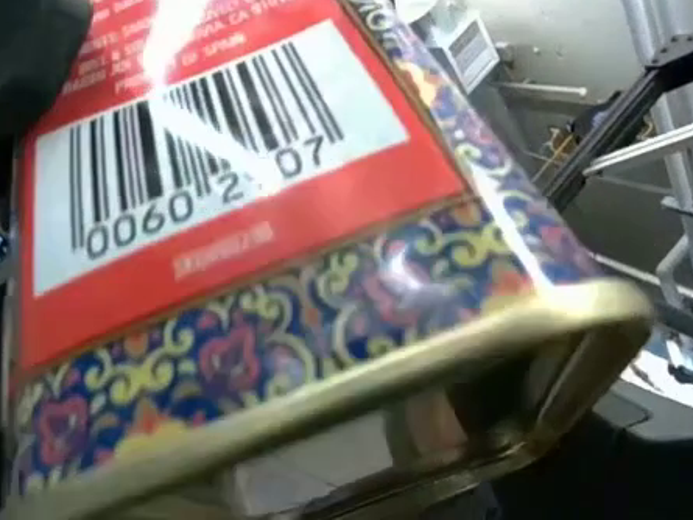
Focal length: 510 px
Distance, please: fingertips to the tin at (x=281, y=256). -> 6.2cm, roughly.
